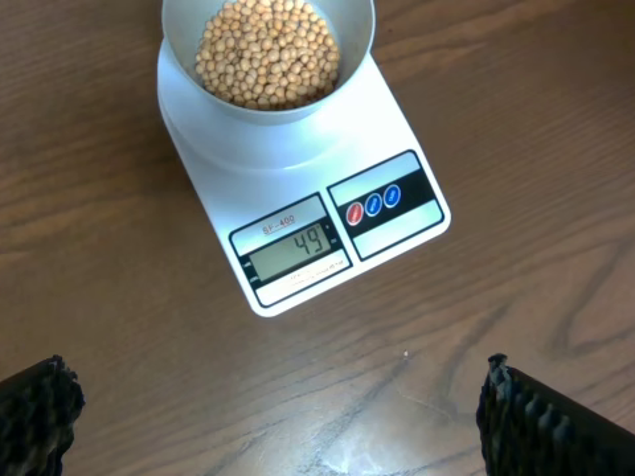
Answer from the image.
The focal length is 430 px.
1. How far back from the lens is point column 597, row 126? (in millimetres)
roughly 349 mm
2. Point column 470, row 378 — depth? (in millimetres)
roughly 305 mm
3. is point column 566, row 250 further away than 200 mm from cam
yep
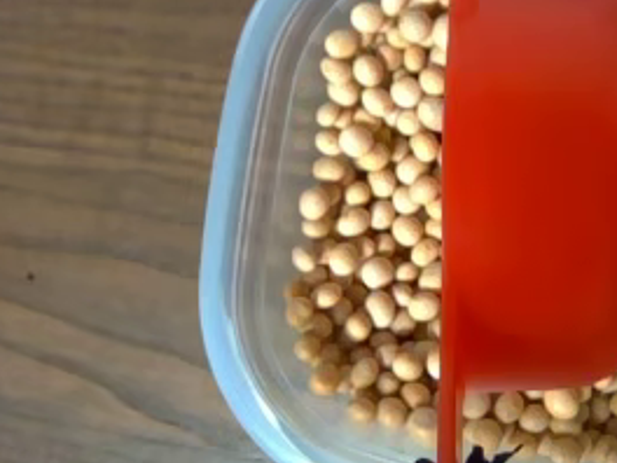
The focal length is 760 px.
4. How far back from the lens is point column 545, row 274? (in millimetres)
roughly 88 mm
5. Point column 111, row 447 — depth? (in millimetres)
roughly 249 mm
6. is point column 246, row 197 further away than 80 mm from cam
yep
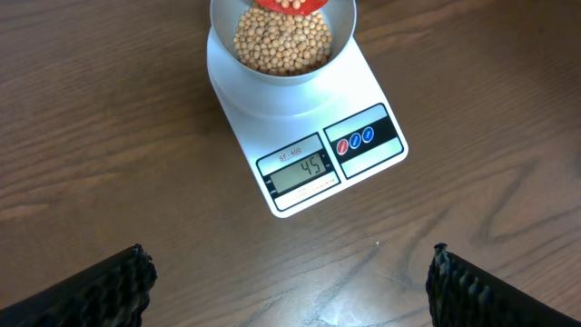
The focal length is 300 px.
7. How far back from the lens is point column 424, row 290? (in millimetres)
roughly 291 mm
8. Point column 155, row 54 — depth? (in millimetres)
roughly 316 mm
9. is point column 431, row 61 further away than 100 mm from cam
yep
